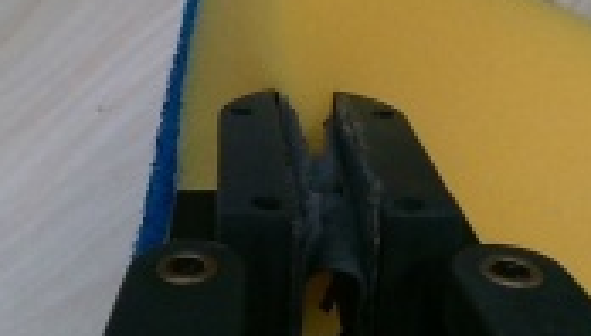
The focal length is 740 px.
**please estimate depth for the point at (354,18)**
15 cm

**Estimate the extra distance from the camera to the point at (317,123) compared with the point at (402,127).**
2 cm

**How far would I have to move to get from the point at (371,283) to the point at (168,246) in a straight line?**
2 cm

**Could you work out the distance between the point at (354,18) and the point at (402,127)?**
5 cm

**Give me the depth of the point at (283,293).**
8 cm

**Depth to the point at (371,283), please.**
8 cm

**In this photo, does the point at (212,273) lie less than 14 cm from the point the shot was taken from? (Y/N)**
Y

